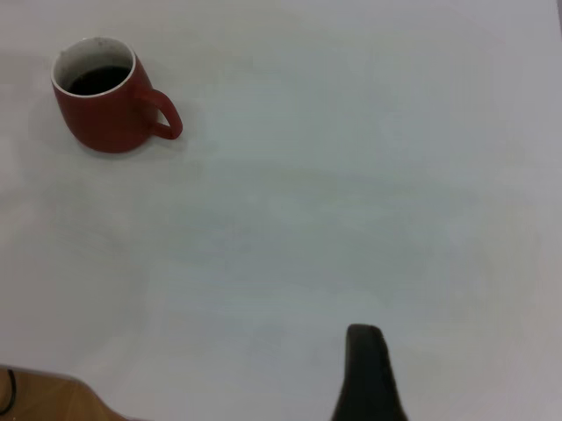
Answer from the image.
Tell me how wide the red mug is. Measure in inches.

3.6

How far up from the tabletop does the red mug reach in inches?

3.3

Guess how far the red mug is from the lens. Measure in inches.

20.5

